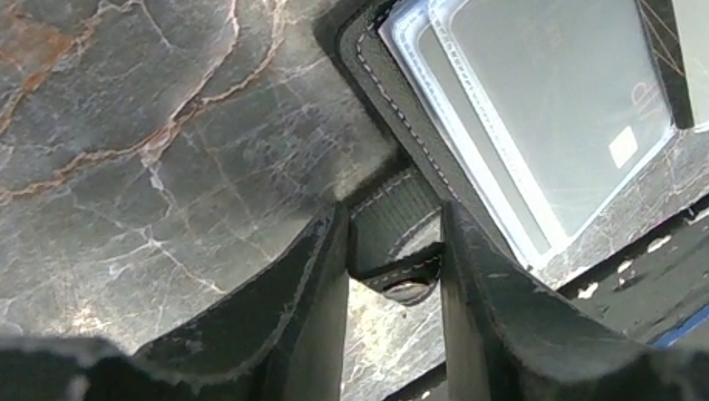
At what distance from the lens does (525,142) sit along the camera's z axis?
157mm

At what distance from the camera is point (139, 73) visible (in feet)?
0.391

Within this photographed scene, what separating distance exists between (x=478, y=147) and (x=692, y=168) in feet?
0.362

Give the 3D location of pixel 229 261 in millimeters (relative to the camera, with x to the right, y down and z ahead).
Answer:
(-27, 13, 150)

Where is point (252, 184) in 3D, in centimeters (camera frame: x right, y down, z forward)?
(-2.1, -0.4, 14.2)

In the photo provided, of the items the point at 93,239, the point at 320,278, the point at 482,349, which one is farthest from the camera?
the point at 93,239

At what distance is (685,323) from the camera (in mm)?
275

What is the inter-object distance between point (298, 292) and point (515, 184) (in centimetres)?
8.3

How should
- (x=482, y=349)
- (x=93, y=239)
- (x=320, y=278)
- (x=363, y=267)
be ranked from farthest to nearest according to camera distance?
1. (x=363, y=267)
2. (x=93, y=239)
3. (x=320, y=278)
4. (x=482, y=349)

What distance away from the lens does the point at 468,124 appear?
14.7 cm

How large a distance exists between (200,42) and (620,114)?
0.357 feet

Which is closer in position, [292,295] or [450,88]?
[292,295]

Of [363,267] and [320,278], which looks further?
[363,267]

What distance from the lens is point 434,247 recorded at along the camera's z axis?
0.569 ft

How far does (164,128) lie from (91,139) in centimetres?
1.3

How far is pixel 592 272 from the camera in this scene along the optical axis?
225mm

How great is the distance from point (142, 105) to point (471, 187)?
0.252ft

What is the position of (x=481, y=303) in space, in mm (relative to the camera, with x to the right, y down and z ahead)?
(17, 14, 91)

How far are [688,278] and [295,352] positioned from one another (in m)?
0.228

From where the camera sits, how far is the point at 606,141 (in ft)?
0.562

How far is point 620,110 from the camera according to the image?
0.168m

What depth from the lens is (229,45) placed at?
0.124 meters
